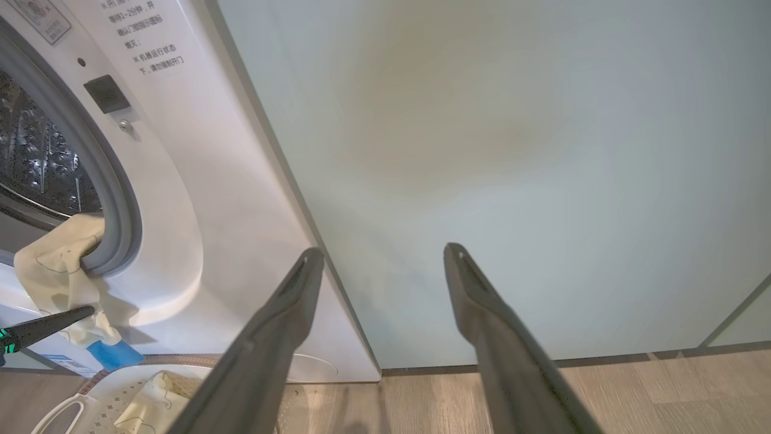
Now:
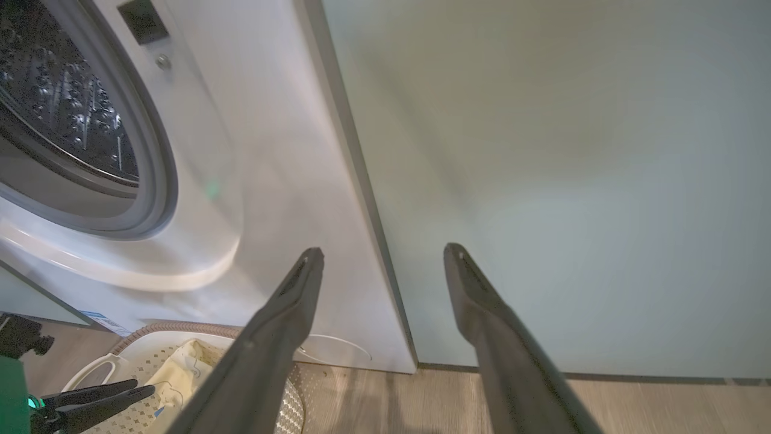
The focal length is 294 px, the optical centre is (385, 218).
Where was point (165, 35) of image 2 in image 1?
[126, 105]
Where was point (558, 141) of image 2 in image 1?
[451, 178]
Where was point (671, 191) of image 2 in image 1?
[545, 208]
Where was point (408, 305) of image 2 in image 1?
[362, 317]
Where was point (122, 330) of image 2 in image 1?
[87, 371]
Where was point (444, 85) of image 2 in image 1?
[359, 142]
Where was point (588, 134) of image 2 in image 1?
[472, 171]
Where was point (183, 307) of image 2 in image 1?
[150, 340]
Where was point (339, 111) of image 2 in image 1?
[279, 163]
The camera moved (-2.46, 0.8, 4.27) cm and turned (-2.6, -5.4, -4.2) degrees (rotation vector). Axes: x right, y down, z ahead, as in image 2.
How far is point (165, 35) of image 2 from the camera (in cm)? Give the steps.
Match in image 1: (126, 105)
Lens distortion: too large to triangulate
Depth ≈ 16.5 cm
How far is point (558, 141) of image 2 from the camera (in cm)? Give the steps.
Match in image 1: (451, 178)
Lens distortion: small
Without the rotation = (451, 178) rotated by (2.6, 5.4, 4.2) degrees = (485, 169)
Disparity in x = 485 - 558 = -73 px
Pixels from centre = 485 - 385 = 100 px
Depth = (focal length * move right - pixels from centre * move ahead) / disparity = (294 * (-2.46) - 100 * 4.27) / (-73) = (-723.24 - 427) / (-73) = -1150.24 / (-73) = 15.8 cm
